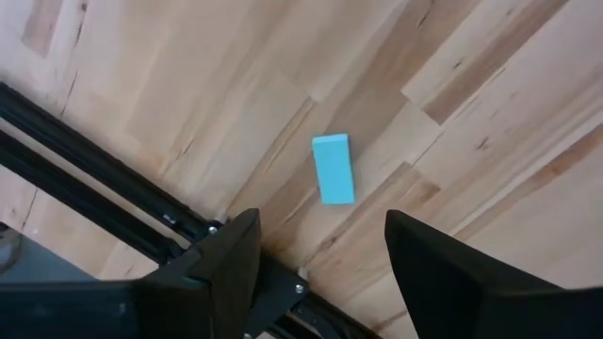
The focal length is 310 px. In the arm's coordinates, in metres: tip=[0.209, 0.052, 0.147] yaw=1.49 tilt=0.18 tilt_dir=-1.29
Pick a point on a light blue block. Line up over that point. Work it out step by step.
Light blue block: at (330, 145)
Going straight down, the gripper lands at: (348, 118)
Error right in the image ≈ -0.013 m
Error up in the image ≈ -0.021 m
Image right, in the arm's axes = (cos(yaw), sin(yaw)) = (cos(1.49), sin(1.49)) = (0.081, 0.997)
Image up, in the arm's axes = (-sin(yaw), cos(yaw)) = (-0.997, 0.081)
Move = error right × image right + error up × image up = -0.013 × (0.081, 0.997) + (-0.021) × (-0.997, 0.081) = (0.020, -0.015) m
Target = tip + move = (0.209, 0.052) + (0.020, -0.015) = (0.229, 0.037) m
Length of the move = √(0.020² + (-0.015)²) = 0.025 m
Already lined up (within 0.02 m)? 0.025 ≥ 0.02, so no
